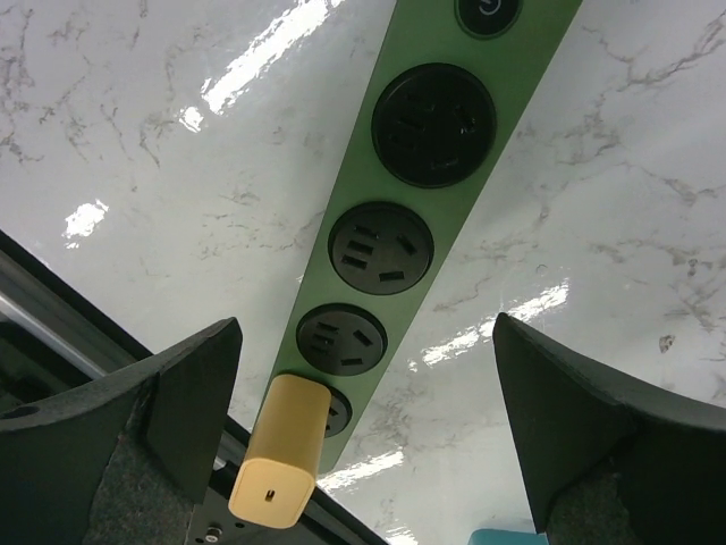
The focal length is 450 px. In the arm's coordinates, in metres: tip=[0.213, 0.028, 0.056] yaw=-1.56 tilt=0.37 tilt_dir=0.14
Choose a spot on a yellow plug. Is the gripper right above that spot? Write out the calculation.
Yellow plug: pixel (273, 488)
Where the gripper would land: (367, 296)
Gap right in the picture ≈ -0.033 m
Gap up in the picture ≈ -0.058 m
Picture right, in the arm's axes = (cos(yaw), sin(yaw)) = (cos(-1.56), sin(-1.56)) = (0.011, -1.000)
Picture up, in the arm's axes = (-sin(yaw), cos(yaw)) = (1.000, 0.011)
Move = gap right · picture right + gap up · picture up = -0.033 · (0.011, -1.000) + (-0.058) · (1.000, 0.011) = (-0.058, 0.032) m
New position = tip + move = (0.213, 0.028) + (-0.058, 0.032) = (0.155, 0.060) m
Length of the move = √((-0.058)² + 0.032²) = 0.066 m
Lined up (within 0.02 m)? 0.066 ≥ 0.02, so no
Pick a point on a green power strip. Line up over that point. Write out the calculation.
Green power strip: pixel (427, 33)
Where the gripper would land: (367, 296)
Gap right in the picture ≈ 0.017 m
Gap up in the picture ≈ 0.088 m
Picture right, in the arm's axes = (cos(yaw), sin(yaw)) = (cos(-1.56), sin(-1.56)) = (0.011, -1.000)
Picture up, in the arm's axes = (-sin(yaw), cos(yaw)) = (1.000, 0.011)
Move = gap right · picture right + gap up · picture up = 0.017 · (0.011, -1.000) + 0.088 · (1.000, 0.011) = (0.088, -0.016) m
New position = tip + move = (0.213, 0.028) + (0.088, -0.016) = (0.301, 0.012) m
Length of the move = √(0.088² + (-0.016)²) = 0.089 m
Lined up already (within 0.02 m)? 0.089 ≥ 0.02, so no
